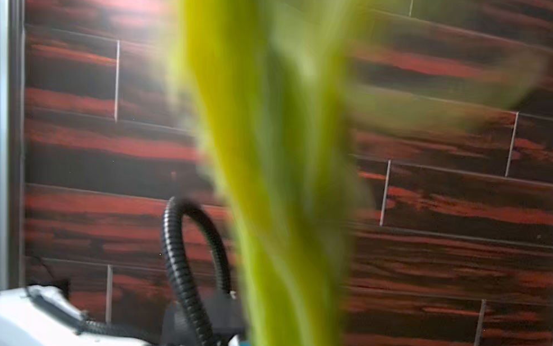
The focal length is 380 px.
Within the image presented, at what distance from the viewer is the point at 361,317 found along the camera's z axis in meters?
0.67

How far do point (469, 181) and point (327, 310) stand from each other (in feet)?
2.23

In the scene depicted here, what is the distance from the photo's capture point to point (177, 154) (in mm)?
669

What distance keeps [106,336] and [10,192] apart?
0.42 m

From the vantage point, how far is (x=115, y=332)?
0.35 metres

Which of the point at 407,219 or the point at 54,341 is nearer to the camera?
the point at 54,341

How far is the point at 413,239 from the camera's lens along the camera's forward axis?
25.89 inches

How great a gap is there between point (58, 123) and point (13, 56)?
0.318 feet

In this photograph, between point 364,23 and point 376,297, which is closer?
point 364,23

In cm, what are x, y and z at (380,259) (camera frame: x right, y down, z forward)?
(19.4, 14.9, 66.1)

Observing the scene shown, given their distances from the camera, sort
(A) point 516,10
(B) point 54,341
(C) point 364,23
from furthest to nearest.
(A) point 516,10 > (B) point 54,341 > (C) point 364,23

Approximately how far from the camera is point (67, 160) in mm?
676

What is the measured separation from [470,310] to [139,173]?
0.64 m

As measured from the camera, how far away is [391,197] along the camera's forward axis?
65.7cm

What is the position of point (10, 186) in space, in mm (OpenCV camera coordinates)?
(-395, 26, 663)

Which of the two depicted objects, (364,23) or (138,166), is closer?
(364,23)

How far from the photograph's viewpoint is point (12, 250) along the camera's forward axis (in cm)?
67.0

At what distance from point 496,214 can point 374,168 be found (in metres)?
0.25

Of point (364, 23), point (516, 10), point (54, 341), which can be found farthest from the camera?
point (516, 10)

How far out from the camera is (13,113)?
0.66 meters

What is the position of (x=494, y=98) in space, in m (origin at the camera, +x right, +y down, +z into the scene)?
(0.396, -0.127, 0.644)

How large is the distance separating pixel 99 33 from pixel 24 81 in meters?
0.13

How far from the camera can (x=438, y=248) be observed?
2.153ft
